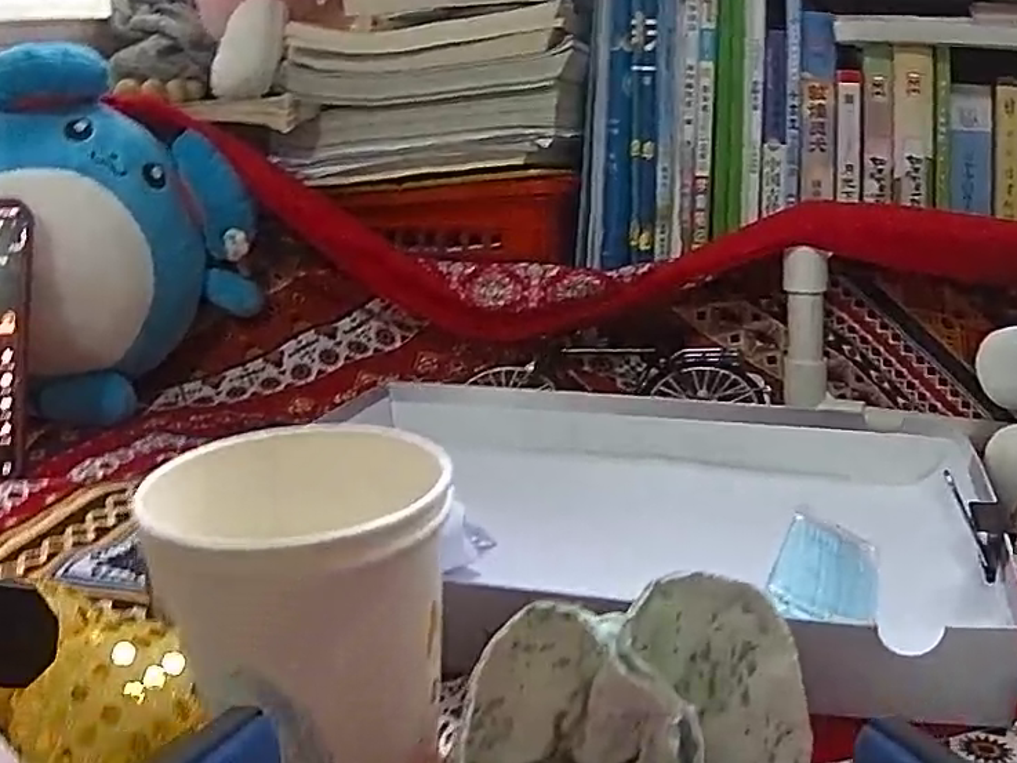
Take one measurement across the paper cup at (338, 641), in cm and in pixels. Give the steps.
Physical size ≈ 6.2 cm
Opposite edges: (176, 634), (441, 647)
Size in the image = √((441 − 176)² + (647 − 634)²) = 265 px
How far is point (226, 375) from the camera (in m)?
0.65
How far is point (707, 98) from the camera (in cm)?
57.4
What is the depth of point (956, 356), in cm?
56.3
